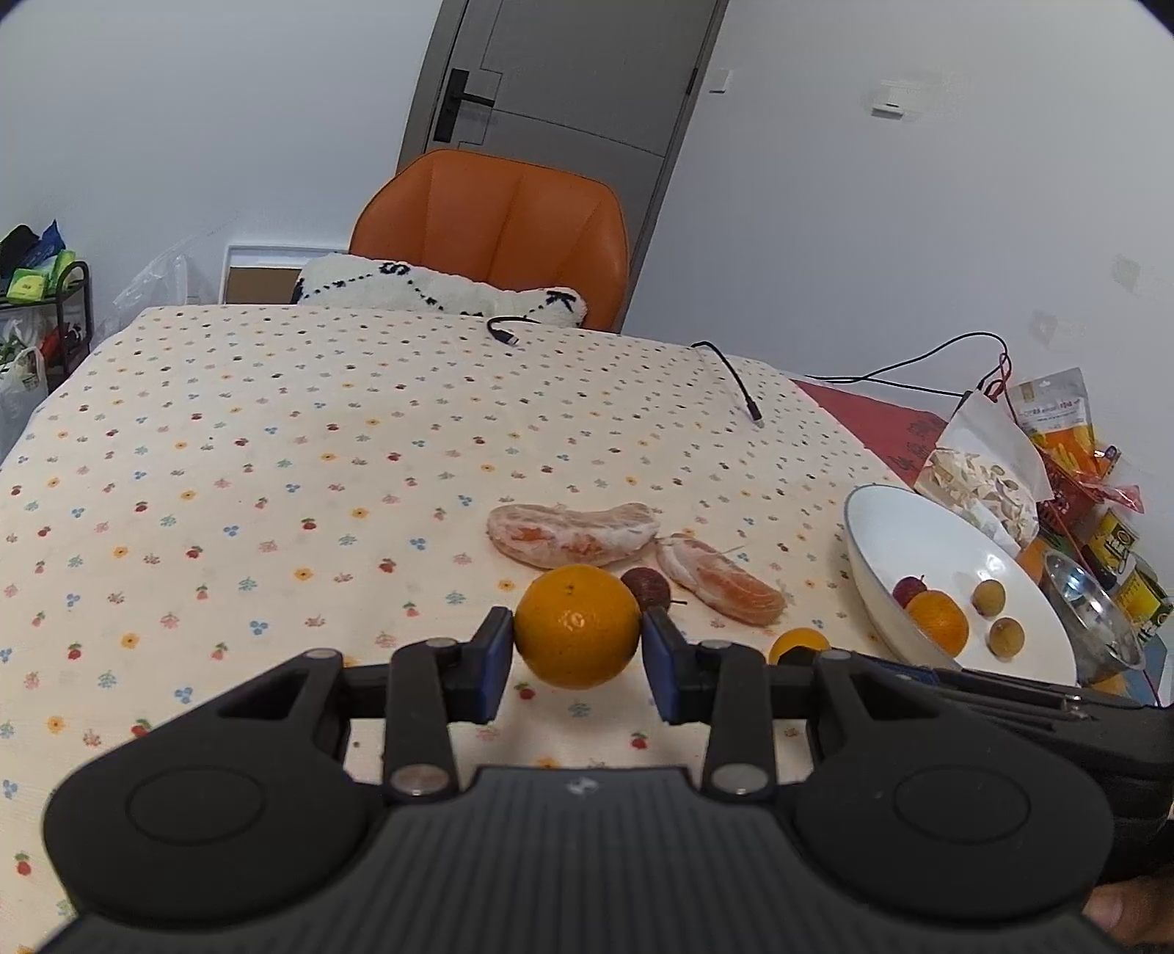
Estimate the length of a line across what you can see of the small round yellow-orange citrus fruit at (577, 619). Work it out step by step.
Actual span ≈ 3.6 cm
Edges: (577, 564), (577, 689)
Span in pixels = 689 - 564 = 125 px
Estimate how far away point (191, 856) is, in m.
0.037
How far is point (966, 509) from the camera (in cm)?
40.8
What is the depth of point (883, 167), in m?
0.910
